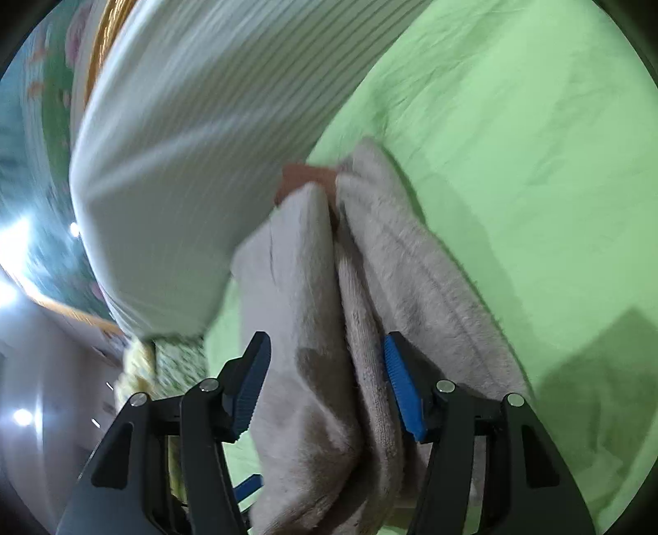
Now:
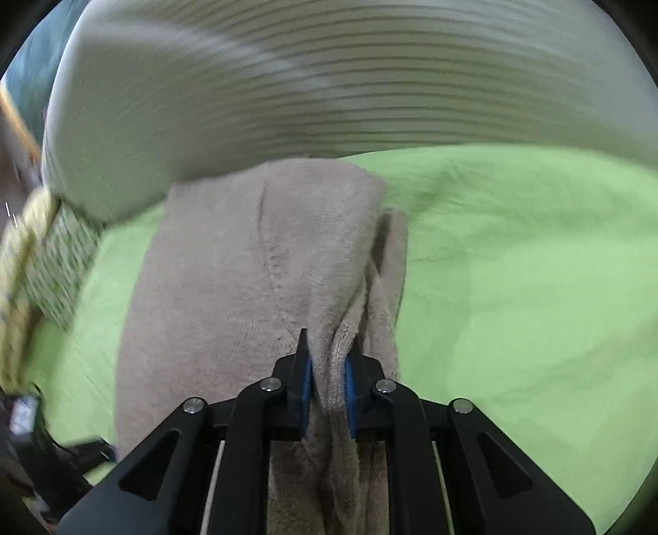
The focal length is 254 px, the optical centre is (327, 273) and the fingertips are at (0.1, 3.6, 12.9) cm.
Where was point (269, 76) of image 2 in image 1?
[229, 134]
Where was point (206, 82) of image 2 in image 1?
[197, 166]
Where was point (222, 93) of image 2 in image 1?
[212, 166]
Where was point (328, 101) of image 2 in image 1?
[275, 118]
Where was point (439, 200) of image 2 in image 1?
[389, 110]
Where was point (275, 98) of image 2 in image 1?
[245, 143]
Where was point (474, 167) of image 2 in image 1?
[387, 72]
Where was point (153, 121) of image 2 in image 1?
[182, 221]
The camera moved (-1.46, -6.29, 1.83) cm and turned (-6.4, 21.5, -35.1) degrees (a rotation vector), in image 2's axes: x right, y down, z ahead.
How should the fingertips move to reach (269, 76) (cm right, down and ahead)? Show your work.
Match in image 1: (229, 134)
Lens distortion: significant, but it mostly cancels in the depth
With the camera's turn undone = (229, 134) rotated by (6.4, -21.5, 35.1) degrees = (235, -7)
Parallax in y = -7 - 76 = -83 px
Pixels from centre = -7 - 273 = -280 px
Depth = (focal length · move down - pixels from centre · move ahead) / parallax = (254 · (-6.29) - (-280) · 1.83) / (-83) = (-1597.66 - (-512.4)) / (-83) = -1085.26 / (-83) = 13.1 cm
Right of the camera ≈ -3.9 cm
Down from the camera ≈ -13.4 cm
From the fingertips = (right, down, depth) - fingertips = (-3.9, -13.4, 13.1) - (0.1, 3.6, 12.9) = (-4.0, -17.0, 0.2) cm
Would closing now pinch that exact spot? no
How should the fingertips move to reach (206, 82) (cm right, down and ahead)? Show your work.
Match in image 1: (197, 166)
Lens distortion: too large to triangulate
Depth by eye ≈ 14.2 cm
Right of the camera ≈ -9.7 cm
Down from the camera ≈ -15.3 cm
From the fingertips = (right, down, depth) - fingertips = (-9.7, -15.3, 14.2) - (0.1, 3.6, 12.9) = (-9.8, -18.9, 1.3) cm
Would closing now pinch that exact spot? no
